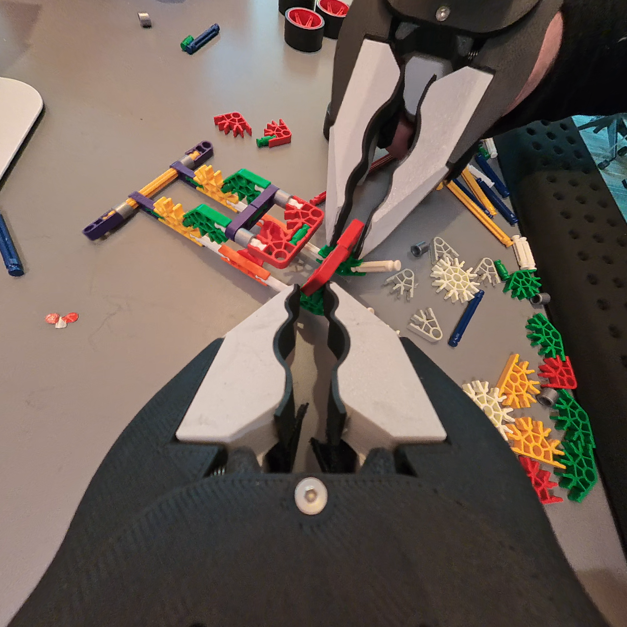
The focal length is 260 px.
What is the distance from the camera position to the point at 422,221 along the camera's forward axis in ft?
0.74

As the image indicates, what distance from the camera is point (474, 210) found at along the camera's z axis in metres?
0.24

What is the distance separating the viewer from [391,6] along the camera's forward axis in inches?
4.95

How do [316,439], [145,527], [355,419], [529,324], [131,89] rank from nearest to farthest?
[145,527] → [355,419] → [316,439] → [529,324] → [131,89]

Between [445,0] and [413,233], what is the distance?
12.7 centimetres

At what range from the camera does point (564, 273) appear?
0.21 metres

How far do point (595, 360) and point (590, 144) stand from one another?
10.283 feet

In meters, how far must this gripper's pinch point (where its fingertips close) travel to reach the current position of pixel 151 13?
0.36

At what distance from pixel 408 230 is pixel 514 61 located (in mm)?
111

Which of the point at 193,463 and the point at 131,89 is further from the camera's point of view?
the point at 131,89

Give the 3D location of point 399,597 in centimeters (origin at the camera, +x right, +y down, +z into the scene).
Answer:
(1.3, 4.1, 3.8)

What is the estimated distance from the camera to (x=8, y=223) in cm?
16.6

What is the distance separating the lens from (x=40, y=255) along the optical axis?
0.531 feet

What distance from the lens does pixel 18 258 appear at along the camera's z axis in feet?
0.51

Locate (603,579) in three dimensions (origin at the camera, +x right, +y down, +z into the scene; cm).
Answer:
(16.2, 14.8, 14.7)

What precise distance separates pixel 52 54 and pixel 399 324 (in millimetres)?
370

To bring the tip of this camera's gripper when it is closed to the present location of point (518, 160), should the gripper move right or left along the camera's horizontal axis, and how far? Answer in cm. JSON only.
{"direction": "right", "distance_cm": 20.0}

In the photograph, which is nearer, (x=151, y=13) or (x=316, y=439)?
(x=316, y=439)

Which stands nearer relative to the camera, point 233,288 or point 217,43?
point 233,288

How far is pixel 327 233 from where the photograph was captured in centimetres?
16.1

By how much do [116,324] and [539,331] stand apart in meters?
0.29

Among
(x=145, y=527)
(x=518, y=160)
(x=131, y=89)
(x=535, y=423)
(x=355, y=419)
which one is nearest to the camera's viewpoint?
(x=145, y=527)

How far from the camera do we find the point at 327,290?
12.4cm

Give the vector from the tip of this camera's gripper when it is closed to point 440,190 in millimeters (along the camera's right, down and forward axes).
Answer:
(118, -99, 93)

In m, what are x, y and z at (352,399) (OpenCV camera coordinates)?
(0.011, 0.023, 0.072)

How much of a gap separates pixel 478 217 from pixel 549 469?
0.648ft

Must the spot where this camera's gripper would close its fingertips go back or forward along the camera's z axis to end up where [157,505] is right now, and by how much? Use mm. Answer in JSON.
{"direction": "back", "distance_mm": 104}
